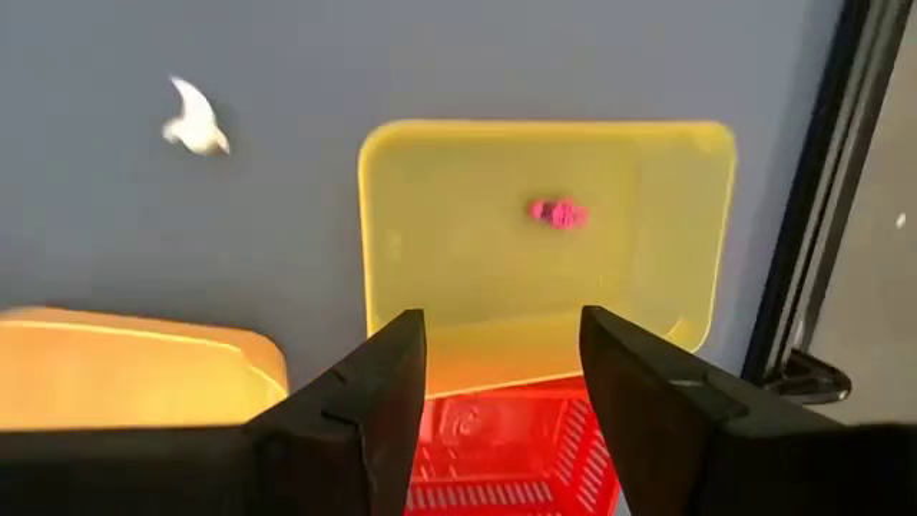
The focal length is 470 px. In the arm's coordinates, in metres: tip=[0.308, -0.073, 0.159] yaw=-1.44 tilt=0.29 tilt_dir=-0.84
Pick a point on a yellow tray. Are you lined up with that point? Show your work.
Yellow tray: at (674, 230)
Spot straight below the gripper: (406, 235)
Offset right in the picture: about 0.150 m
Offset up in the picture: about 0.004 m
Picture right, in the arm's axes = (cos(yaw), sin(yaw)) = (cos(-1.44), sin(-1.44)) = (0.130, -0.991)
Picture up, in the arm's axes = (-sin(yaw), cos(yaw)) = (0.991, 0.130)
Move = offset right * picture right + offset up * picture up = 0.150 * (0.130, -0.991) + 0.004 * (0.991, 0.130) = (0.023, -0.148) m
Goal = tip + move = (0.308, -0.073) + (0.023, -0.148) = (0.331, -0.221) m
Length of the move = sqrt(0.023^2 + (-0.148)^2) = 0.150 m
Lined up (within 0.02 m)? 0.150 >= 0.02, so no
